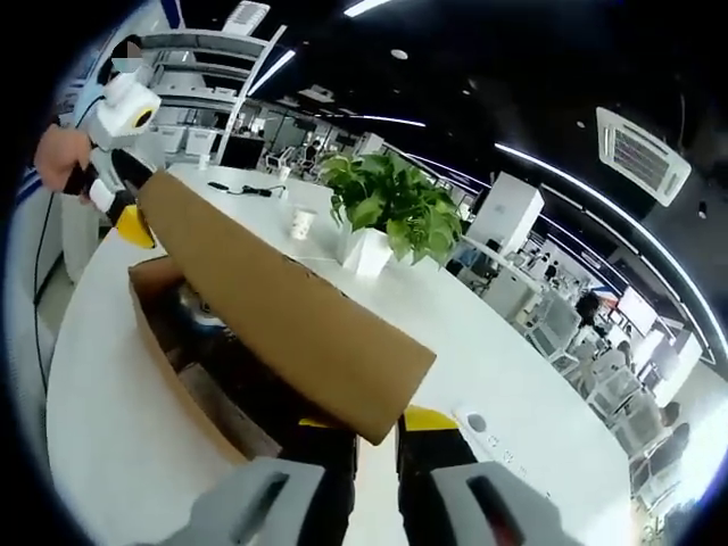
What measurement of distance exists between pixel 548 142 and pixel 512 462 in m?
4.156

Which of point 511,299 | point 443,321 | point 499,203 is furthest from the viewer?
point 499,203

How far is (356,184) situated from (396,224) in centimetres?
13.5

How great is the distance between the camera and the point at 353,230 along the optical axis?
0.432 metres

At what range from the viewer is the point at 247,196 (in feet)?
2.492

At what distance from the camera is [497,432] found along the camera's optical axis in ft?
1.049

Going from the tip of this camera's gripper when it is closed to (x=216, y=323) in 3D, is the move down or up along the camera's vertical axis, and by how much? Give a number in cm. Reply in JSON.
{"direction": "up", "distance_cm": 2.3}

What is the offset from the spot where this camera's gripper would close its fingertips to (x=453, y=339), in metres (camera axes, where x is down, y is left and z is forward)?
(0.056, -0.169, 0.405)

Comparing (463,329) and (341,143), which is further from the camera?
(341,143)

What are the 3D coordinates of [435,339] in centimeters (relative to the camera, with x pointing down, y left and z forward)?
(10.1, -12.6, 49.5)

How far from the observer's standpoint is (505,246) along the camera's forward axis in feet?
15.364

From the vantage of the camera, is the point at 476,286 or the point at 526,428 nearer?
the point at 526,428

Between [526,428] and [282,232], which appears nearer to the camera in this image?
[526,428]

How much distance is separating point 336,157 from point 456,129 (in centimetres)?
479.0

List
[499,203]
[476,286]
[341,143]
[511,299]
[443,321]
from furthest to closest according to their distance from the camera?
[341,143]
[499,203]
[476,286]
[511,299]
[443,321]

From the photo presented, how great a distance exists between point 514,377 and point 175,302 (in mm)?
686

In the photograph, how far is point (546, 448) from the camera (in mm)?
312

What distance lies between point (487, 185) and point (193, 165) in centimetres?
610.6

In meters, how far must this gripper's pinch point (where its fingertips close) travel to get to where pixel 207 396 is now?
0.148

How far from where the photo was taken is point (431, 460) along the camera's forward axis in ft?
0.201

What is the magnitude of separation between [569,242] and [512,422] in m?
6.827

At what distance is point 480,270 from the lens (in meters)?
4.111

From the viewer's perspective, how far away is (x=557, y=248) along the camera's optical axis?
196.74 inches

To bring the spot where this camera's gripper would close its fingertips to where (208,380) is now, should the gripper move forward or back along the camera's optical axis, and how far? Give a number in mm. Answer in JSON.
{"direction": "forward", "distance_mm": 27}

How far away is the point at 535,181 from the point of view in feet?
13.634

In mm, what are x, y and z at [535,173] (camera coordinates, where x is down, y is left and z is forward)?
(-2526, -3372, 3790)

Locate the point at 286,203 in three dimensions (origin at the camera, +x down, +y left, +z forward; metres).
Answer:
(-0.362, 0.366, 0.872)
